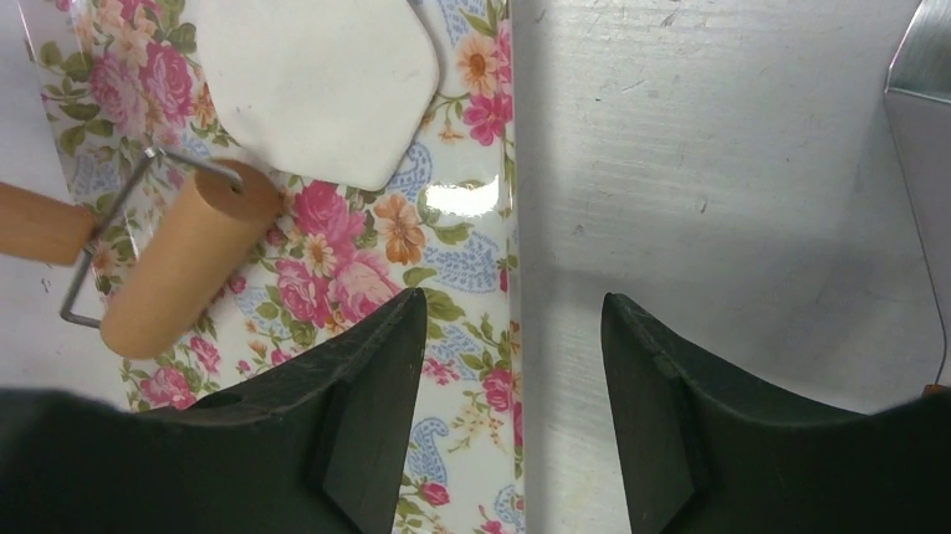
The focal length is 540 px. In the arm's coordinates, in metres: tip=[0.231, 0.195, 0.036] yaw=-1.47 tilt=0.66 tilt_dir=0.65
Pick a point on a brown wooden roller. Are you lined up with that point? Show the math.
Brown wooden roller: pixel (218, 220)
Going straight down, the gripper lands at: (550, 262)
Offset right in the picture ≈ -0.112 m
Offset up in the picture ≈ 0.009 m
Picture right, in the arm's axes = (cos(yaw), sin(yaw)) = (cos(-1.47), sin(-1.47)) = (0.101, -0.995)
Picture up, in the arm's axes = (-sin(yaw), cos(yaw)) = (0.995, 0.101)
Move = offset right × picture right + offset up × picture up = -0.112 × (0.101, -0.995) + 0.009 × (0.995, 0.101) = (-0.002, 0.112) m
New position = tip + move = (0.231, 0.195) + (-0.002, 0.112) = (0.229, 0.307) m
Length of the move = √((-0.002)² + 0.112²) = 0.112 m
Lined up (within 0.02 m)? 0.112 ≥ 0.02, so no
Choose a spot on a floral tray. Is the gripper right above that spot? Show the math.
Floral tray: pixel (357, 245)
Going straight down, the gripper lands at: (550, 262)
Offset right in the picture ≈ -0.076 m
Offset up in the picture ≈ -0.003 m
Picture right, in the arm's axes = (cos(yaw), sin(yaw)) = (cos(-1.47), sin(-1.47)) = (0.101, -0.995)
Picture up, in the arm's axes = (-sin(yaw), cos(yaw)) = (0.995, 0.101)
Move = offset right × picture right + offset up × picture up = -0.076 × (0.101, -0.995) + (-0.003) × (0.995, 0.101) = (-0.011, 0.075) m
New position = tip + move = (0.231, 0.195) + (-0.011, 0.075) = (0.220, 0.270) m
Length of the move = √((-0.011)² + 0.075²) = 0.076 m
Lined up (within 0.02 m)? 0.076 ≥ 0.02, so no
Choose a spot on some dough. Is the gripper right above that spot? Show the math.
Dough: pixel (316, 52)
Going straight down, the gripper lands at: (550, 262)
Offset right in the picture ≈ -0.082 m
Offset up in the picture ≈ 0.065 m
Picture right, in the arm's axes = (cos(yaw), sin(yaw)) = (cos(-1.47), sin(-1.47)) = (0.101, -0.995)
Picture up, in the arm's axes = (-sin(yaw), cos(yaw)) = (0.995, 0.101)
Move = offset right × picture right + offset up × picture up = -0.082 × (0.101, -0.995) + 0.065 × (0.995, 0.101) = (0.056, 0.088) m
New position = tip + move = (0.231, 0.195) + (0.056, 0.088) = (0.287, 0.283) m
Length of the move = √(0.056² + 0.088²) = 0.104 m
Lined up (within 0.02 m)? 0.104 ≥ 0.02, so no
